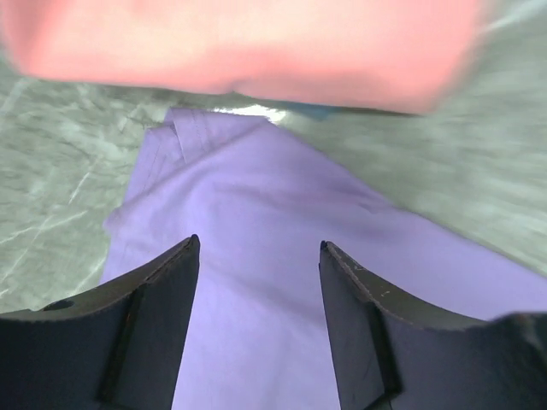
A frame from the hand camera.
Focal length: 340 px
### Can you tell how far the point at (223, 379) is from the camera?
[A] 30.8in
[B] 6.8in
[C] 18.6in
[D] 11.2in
[D]

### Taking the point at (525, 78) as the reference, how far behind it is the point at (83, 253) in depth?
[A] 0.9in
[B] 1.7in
[B]

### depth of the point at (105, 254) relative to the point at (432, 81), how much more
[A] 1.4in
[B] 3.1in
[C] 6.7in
[B]

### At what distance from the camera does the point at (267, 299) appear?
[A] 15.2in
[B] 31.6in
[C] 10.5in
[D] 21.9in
[C]

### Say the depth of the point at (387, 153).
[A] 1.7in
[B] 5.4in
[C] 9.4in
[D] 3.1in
[C]

